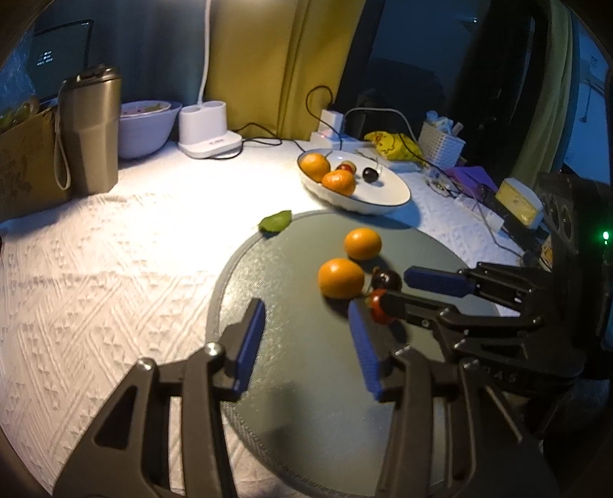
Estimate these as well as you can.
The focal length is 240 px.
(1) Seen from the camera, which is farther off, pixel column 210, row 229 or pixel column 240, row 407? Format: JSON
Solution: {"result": "pixel column 210, row 229"}
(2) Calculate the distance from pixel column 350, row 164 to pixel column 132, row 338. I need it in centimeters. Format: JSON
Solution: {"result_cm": 36.0}
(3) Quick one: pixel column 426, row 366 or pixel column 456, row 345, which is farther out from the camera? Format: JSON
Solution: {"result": "pixel column 456, row 345"}
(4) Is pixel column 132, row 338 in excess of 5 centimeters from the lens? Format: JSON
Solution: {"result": true}
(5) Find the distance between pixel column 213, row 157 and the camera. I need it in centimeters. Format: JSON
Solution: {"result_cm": 34.4}
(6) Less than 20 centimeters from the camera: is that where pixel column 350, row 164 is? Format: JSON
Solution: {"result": false}
